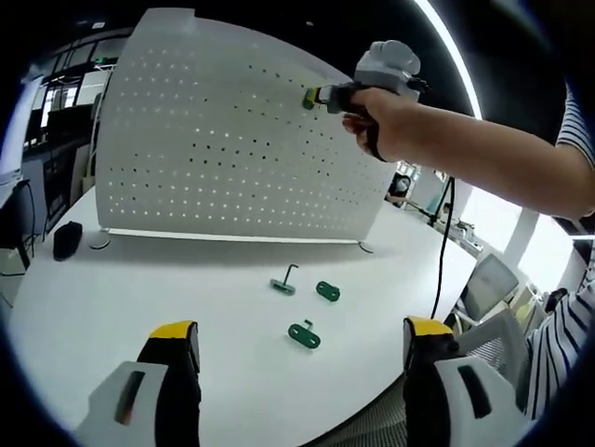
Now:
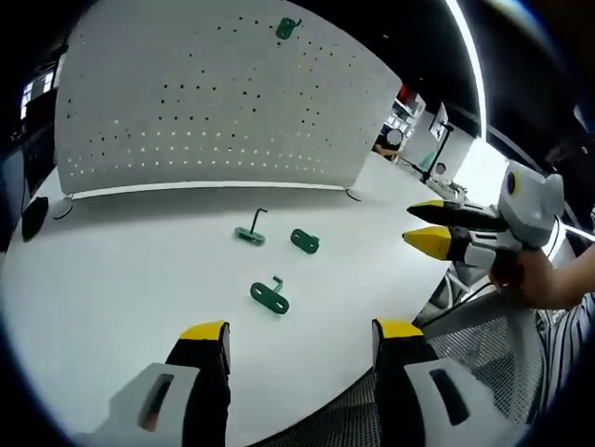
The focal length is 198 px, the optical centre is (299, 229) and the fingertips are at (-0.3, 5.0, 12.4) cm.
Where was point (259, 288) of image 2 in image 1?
[296, 328]
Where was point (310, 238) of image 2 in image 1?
[332, 288]
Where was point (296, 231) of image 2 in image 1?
[320, 283]
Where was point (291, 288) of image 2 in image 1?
[320, 328]
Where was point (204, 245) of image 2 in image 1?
[242, 293]
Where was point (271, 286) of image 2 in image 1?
[305, 326]
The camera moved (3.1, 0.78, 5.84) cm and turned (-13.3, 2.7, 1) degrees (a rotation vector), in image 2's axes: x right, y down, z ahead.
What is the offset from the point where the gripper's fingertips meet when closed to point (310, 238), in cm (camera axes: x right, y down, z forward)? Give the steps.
In image 1: (332, 288)
Lens distortion: too large to triangulate
Depth by eye ≈ 28.3 cm
Right of the camera = (x - centre x) · depth / focal length = (310 - 299) · 28.3 / 198 = 1.6 cm
Down from the camera = (y - centre y) · depth / focal length = (238 - 229) · 28.3 / 198 = 1.3 cm
From the fingertips = (right, down, depth) - fingertips = (1.6, 1.3, 28.3) - (-0.3, 5.0, 12.4) = (1.9, -3.7, 15.9) cm
Between the fingers? no
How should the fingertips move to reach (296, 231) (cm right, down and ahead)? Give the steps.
In image 1: (320, 283)
Lens distortion: too large to triangulate
Depth by eye ≈ 28.9 cm
Right of the camera = (x - centre x) · depth / focal length = (296 - 299) · 28.9 / 198 = -0.4 cm
Down from the camera = (y - centre y) · depth / focal length = (231 - 229) · 28.9 / 198 = 0.3 cm
From the fingertips = (right, down, depth) - fingertips = (-0.4, 0.3, 28.9) - (-0.3, 5.0, 12.4) = (-0.1, -4.7, 16.5) cm
Between the fingers? no
